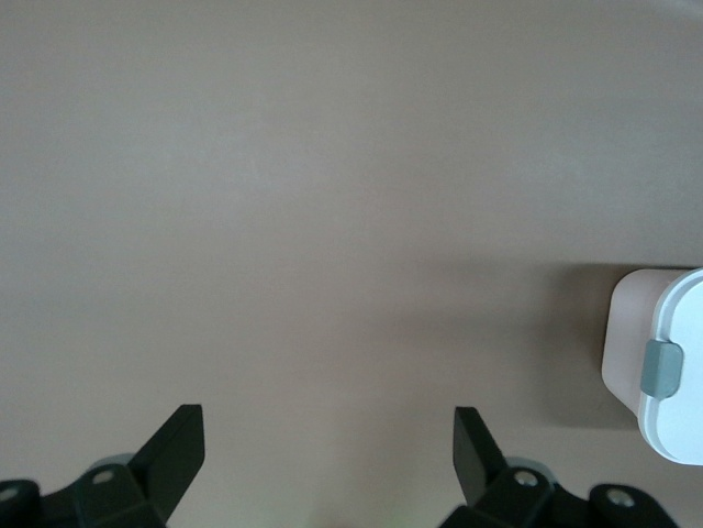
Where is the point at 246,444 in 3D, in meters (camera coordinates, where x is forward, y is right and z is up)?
(0.670, -0.171, -0.278)

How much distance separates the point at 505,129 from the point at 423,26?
0.18m

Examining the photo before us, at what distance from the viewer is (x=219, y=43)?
0.58 m

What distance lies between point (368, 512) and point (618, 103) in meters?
0.72

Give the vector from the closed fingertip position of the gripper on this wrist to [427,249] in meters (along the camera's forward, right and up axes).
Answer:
(0.456, 0.116, 0.091)

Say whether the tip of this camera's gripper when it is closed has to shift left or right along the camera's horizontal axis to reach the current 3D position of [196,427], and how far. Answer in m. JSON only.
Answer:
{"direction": "left", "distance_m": 0.044}

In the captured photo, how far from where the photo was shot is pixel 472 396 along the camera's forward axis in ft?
2.14

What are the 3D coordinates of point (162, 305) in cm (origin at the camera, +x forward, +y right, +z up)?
(63.8, -29.0, -5.5)

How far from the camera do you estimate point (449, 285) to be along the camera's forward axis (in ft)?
2.06

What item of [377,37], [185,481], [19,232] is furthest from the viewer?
[19,232]

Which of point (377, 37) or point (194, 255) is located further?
point (194, 255)

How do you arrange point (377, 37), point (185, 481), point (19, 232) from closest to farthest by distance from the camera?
point (185, 481) → point (377, 37) → point (19, 232)

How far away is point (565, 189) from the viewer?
0.60m

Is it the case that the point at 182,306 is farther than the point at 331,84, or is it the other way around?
the point at 182,306

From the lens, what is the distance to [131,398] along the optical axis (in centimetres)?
66.1

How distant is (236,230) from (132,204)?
0.16 meters

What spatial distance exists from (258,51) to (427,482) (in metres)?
0.69

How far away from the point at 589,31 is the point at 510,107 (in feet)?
0.47

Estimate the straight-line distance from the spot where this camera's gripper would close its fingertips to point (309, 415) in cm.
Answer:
52.7

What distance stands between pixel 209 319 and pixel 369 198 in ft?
0.98

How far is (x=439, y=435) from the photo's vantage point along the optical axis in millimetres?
663

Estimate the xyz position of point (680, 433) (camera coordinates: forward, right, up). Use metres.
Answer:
(0.493, 0.380, -0.193)

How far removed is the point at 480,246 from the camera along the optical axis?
0.62 metres

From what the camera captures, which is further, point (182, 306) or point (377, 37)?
point (182, 306)

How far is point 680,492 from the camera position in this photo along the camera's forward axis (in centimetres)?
67.2

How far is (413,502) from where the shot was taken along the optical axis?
2.237ft

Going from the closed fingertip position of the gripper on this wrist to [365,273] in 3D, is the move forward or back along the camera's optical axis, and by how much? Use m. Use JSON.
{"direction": "forward", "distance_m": 0.462}
